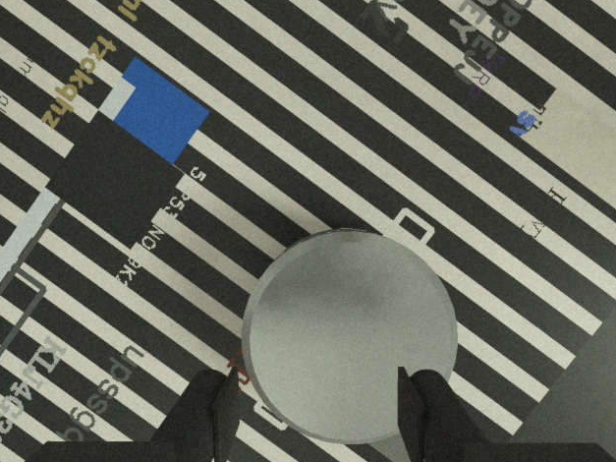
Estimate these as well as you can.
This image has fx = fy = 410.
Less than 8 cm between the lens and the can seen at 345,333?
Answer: No
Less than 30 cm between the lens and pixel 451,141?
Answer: Yes
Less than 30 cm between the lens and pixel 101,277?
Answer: Yes
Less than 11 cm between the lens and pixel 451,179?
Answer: No
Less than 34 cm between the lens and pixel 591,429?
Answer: Yes
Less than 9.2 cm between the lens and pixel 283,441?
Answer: No
